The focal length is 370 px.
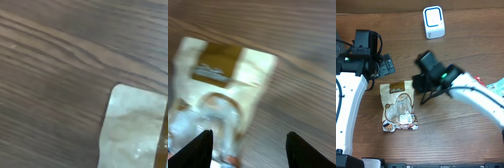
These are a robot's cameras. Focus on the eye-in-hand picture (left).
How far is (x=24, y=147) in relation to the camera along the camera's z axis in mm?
302

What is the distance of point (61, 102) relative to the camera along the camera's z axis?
0.296 m

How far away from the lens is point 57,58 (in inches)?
11.62

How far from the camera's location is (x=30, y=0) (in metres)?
0.297

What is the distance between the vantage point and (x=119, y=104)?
0.937ft

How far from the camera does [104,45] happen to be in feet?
0.947

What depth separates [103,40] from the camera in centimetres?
28.9

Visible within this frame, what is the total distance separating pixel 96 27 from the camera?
28.9 cm

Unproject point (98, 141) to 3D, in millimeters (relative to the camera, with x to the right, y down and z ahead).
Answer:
(12, 46, 292)

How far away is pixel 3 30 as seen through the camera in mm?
302

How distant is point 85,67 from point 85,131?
5.1 cm

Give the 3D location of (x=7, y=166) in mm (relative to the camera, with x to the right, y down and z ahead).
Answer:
(-60, 66, 305)

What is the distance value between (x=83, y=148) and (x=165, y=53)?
10.0 centimetres

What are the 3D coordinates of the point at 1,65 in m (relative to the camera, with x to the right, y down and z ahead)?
(-0.063, -0.015, 0.303)
